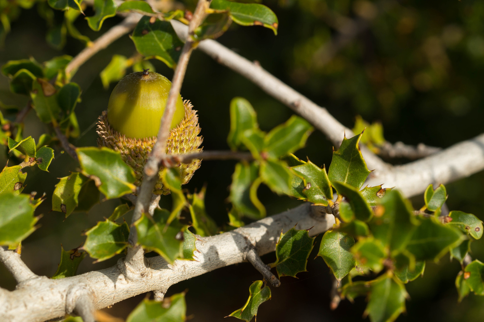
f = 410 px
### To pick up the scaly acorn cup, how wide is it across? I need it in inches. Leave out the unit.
0.8

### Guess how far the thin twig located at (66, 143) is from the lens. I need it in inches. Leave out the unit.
4.6

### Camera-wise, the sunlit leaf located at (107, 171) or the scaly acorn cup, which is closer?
sunlit leaf

